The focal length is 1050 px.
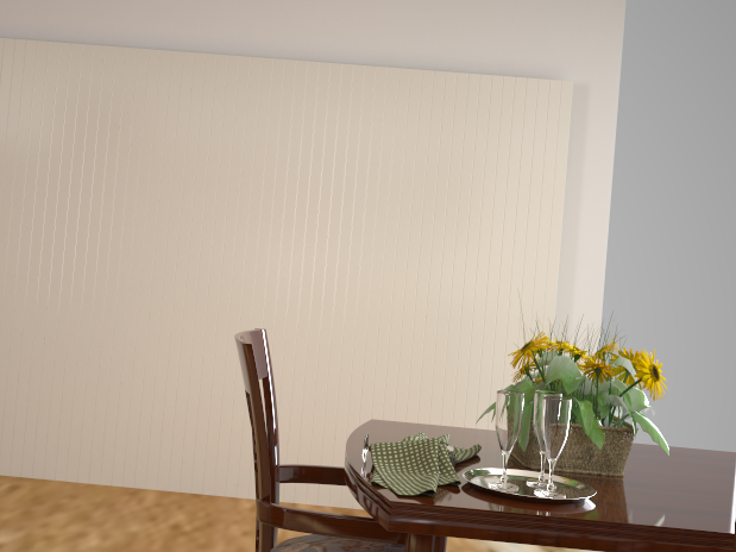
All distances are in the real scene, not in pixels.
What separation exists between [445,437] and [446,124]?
2.83 m

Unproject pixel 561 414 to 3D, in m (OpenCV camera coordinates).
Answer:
(0.29, 0.21, 1.61)

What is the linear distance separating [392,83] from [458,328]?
3.66 feet

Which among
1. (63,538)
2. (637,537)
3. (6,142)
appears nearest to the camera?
(637,537)

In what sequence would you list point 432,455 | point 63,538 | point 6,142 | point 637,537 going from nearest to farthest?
point 637,537 → point 432,455 → point 63,538 → point 6,142

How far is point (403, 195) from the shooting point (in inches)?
183

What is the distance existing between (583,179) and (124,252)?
6.79 feet

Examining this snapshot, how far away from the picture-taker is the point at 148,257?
15.2 feet

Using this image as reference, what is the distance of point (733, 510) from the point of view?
1657mm

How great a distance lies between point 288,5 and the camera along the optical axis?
4685 mm

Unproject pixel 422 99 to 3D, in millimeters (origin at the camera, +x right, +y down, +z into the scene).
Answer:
(241, -781, 4644)

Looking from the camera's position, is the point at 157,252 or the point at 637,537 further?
the point at 157,252

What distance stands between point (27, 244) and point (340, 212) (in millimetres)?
1404

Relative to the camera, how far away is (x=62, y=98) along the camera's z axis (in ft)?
15.1

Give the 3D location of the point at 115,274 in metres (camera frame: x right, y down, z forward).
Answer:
(-1.12, -0.01, 4.62)

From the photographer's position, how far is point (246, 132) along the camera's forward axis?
462 cm

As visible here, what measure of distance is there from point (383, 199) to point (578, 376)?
2.89 meters

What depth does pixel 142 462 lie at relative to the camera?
4634 mm

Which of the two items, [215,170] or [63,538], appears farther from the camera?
[215,170]

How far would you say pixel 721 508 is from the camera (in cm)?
167

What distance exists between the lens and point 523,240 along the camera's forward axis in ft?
15.3

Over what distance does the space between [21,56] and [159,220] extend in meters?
0.97

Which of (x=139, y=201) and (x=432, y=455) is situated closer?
(x=432, y=455)
